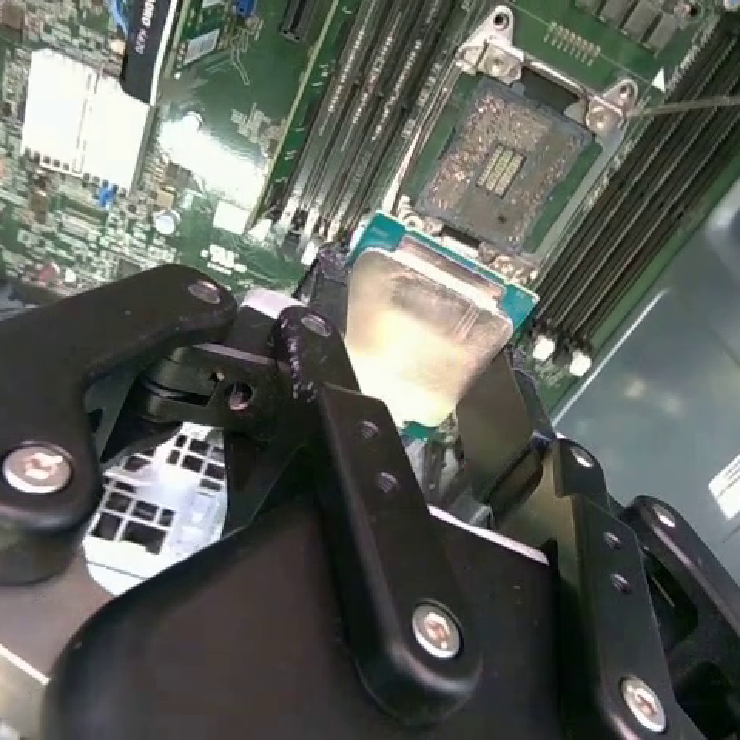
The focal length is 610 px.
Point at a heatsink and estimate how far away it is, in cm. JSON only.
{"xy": [85, 127], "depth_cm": 23.8}
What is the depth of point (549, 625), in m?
0.081
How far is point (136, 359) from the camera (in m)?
0.086
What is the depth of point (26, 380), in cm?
6.9
